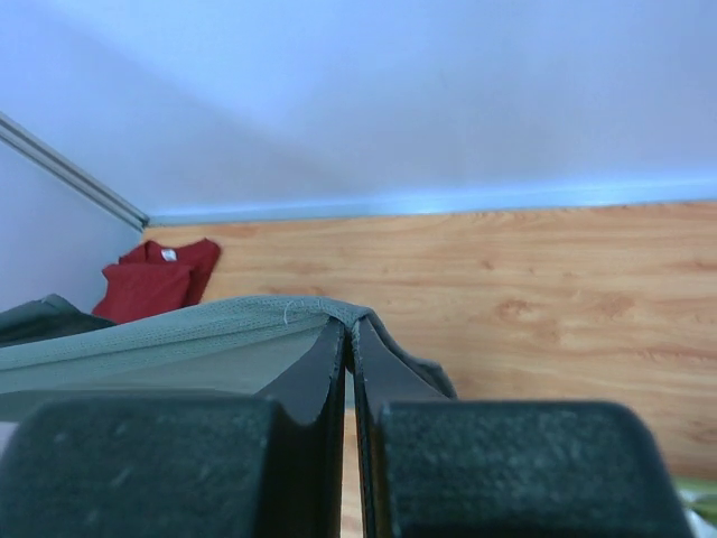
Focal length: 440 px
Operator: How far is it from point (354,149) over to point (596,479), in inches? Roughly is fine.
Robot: about 24 inches
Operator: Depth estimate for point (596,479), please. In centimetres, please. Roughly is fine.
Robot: about 3 centimetres
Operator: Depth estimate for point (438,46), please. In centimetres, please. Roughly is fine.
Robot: about 44 centimetres
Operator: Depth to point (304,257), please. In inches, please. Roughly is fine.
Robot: about 29 inches
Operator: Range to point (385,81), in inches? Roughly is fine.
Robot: about 20 inches
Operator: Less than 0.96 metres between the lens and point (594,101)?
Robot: yes
